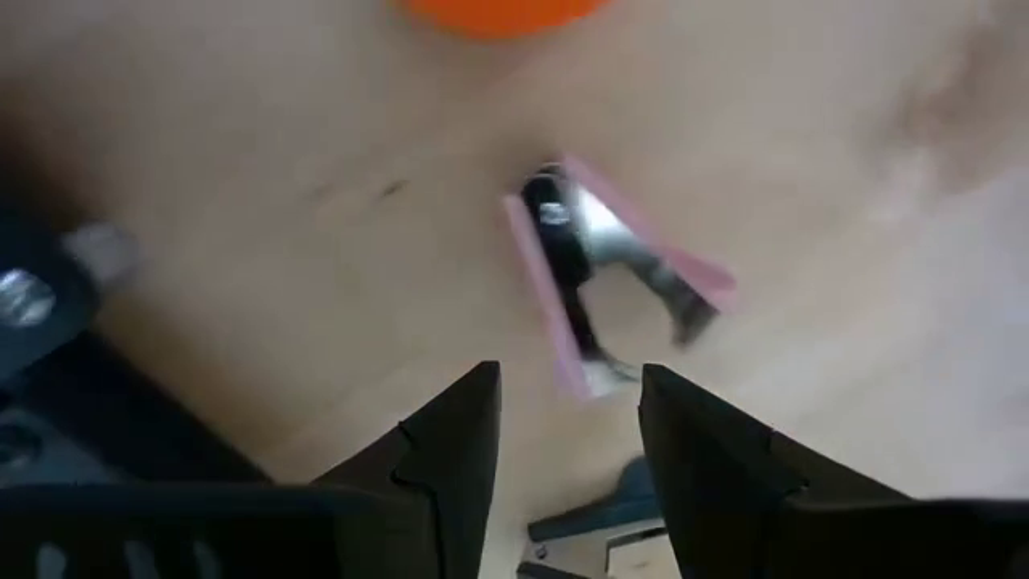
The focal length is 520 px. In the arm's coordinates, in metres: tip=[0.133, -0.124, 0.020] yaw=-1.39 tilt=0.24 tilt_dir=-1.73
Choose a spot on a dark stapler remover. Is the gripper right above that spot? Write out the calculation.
Dark stapler remover: at (587, 523)
Going straight down, the gripper lands at: (527, 311)
Gap right in the picture ~ 0.019 m
Gap up in the picture ~ -0.080 m
Picture right, in the arm's axes = (cos(yaw), sin(yaw)) = (cos(-1.39), sin(-1.39)) = (0.180, -0.984)
Picture up, in the arm's axes = (-sin(yaw), cos(yaw)) = (0.984, 0.180)
Move = gap right * picture right + gap up * picture up = 0.019 * (0.180, -0.984) + (-0.080) * (0.984, 0.180) = (-0.075, -0.033) m
Goal = tip + move = (0.133, -0.124) + (-0.075, -0.033) = (0.058, -0.157) m
Distance to move = sqrt((-0.075)**2 + (-0.033)**2) = 0.082 m
Lined up (within 0.02 m)? 0.082 >= 0.02, so no
